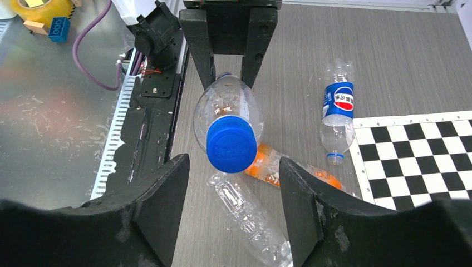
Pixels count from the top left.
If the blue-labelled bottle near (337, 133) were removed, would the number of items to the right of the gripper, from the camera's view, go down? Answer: yes
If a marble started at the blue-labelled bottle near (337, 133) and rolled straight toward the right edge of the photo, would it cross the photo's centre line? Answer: no
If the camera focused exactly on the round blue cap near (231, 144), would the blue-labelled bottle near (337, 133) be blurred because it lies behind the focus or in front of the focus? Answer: behind the focus
